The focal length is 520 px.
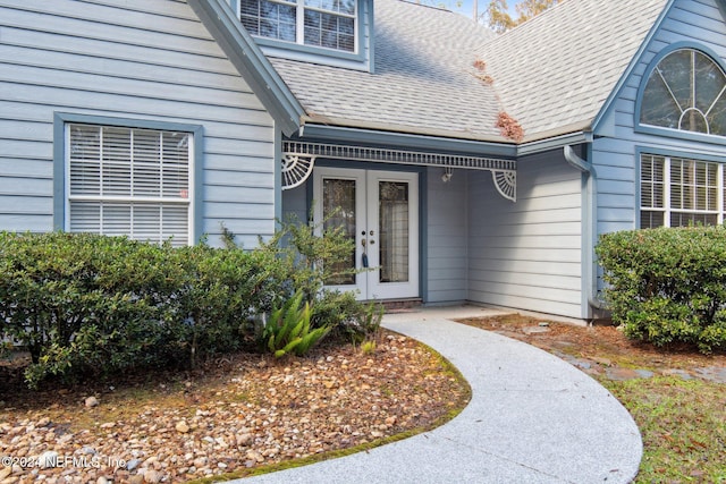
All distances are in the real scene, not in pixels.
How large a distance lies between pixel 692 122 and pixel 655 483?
7240mm

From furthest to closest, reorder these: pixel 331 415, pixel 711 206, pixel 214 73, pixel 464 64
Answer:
pixel 464 64 > pixel 711 206 > pixel 214 73 > pixel 331 415

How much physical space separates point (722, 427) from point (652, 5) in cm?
633

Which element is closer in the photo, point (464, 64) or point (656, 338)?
point (656, 338)

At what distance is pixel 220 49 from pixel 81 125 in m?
1.70

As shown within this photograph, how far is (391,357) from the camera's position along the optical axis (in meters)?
5.15

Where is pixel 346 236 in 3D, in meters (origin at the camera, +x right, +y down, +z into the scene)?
(-0.26, -0.09, 8.05)

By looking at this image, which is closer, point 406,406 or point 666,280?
point 406,406

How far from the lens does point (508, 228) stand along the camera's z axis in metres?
8.29

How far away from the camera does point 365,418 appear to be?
359 centimetres

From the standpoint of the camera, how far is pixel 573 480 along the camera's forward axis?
108 inches

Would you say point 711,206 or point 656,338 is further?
point 711,206

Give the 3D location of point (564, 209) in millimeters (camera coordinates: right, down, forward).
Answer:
(2872, -469, 7371)

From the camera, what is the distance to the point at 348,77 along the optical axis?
7.87 metres

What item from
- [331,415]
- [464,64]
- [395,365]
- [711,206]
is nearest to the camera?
[331,415]

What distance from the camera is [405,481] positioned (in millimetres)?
2693

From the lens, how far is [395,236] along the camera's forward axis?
8438 millimetres

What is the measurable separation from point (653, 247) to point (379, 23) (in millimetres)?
7129

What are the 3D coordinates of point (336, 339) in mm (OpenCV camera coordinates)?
(-289, 1058, 5602)

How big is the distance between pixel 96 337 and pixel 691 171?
28.2 feet

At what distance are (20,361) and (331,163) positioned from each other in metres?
4.64

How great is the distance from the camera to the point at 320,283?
5.49m

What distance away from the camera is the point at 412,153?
23.6 feet
